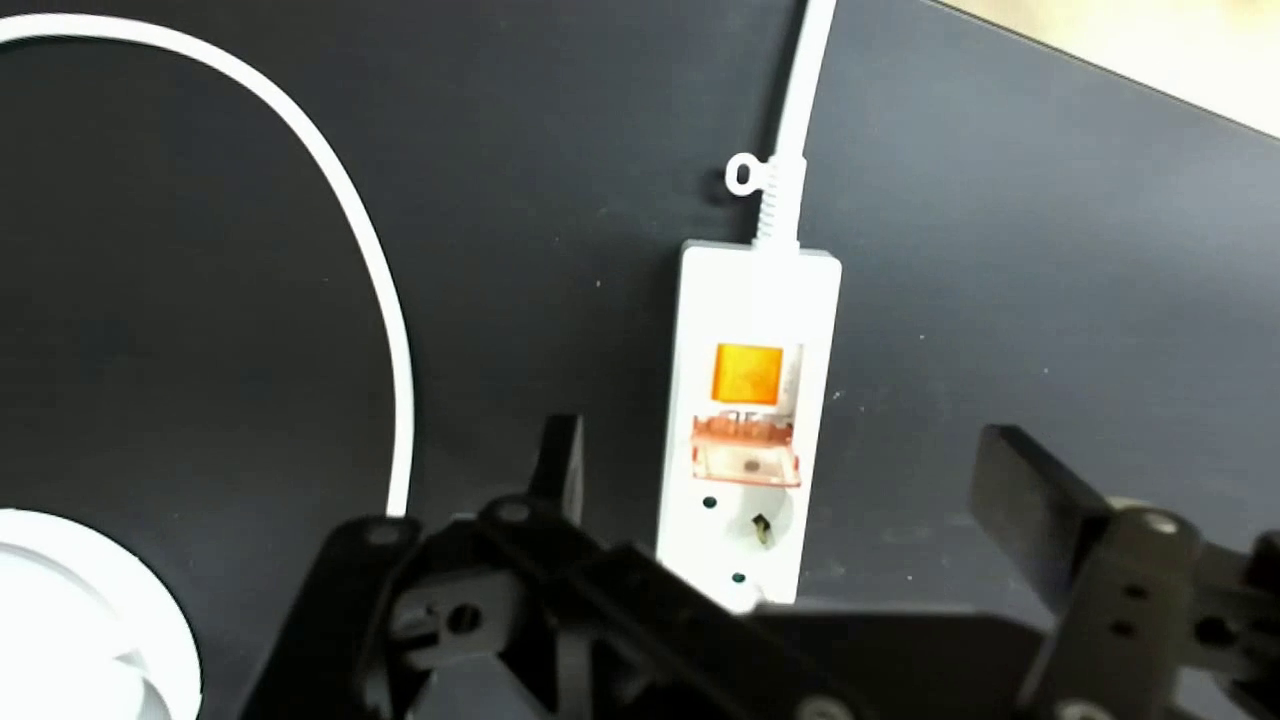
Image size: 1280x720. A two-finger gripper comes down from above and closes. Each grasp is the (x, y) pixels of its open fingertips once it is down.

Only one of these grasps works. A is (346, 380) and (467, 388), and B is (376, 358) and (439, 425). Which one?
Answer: A

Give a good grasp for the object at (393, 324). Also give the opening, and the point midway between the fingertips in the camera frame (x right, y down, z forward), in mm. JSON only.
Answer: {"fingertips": [[351, 431], [462, 431]], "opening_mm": 44, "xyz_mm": [-93, 26, 287]}

